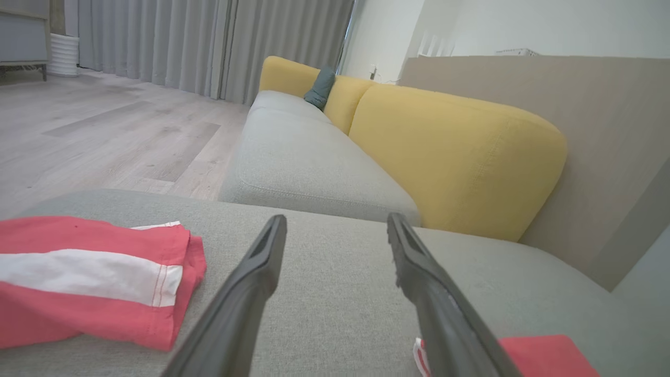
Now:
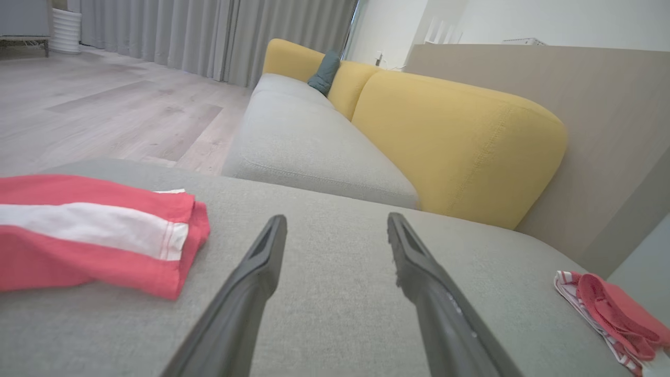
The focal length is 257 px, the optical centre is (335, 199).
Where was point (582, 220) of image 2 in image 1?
[587, 230]
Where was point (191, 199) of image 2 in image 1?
[186, 235]
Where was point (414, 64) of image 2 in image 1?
[408, 77]
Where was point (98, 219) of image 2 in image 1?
[86, 267]
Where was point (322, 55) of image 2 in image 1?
[317, 71]
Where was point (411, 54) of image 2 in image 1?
[405, 67]
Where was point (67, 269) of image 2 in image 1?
[53, 325]
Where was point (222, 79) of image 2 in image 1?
[219, 97]
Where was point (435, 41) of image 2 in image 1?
[428, 54]
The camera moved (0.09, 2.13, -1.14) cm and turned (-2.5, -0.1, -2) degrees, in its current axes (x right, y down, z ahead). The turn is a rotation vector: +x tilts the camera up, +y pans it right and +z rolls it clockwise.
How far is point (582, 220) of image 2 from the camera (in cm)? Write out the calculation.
In image 1: (587, 230)
Lens distortion: too large to triangulate
Depth ≈ 68.6 cm
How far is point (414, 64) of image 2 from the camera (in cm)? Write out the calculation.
In image 1: (408, 77)
Lens distortion: small
Without the rotation = (408, 77) rotated by (2.5, 0.1, 2) degrees = (415, 66)
Parallax in y = 66 - 64 = 2 px, too small to triangulate
Depth ≈ 171.4 cm
